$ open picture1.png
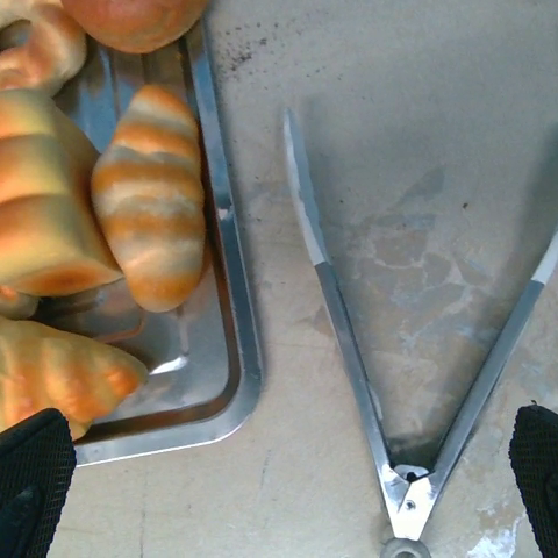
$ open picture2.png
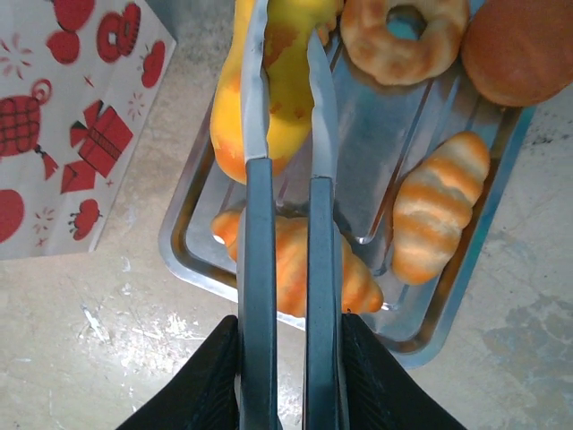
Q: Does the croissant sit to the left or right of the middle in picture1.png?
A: left
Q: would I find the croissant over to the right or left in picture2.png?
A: right
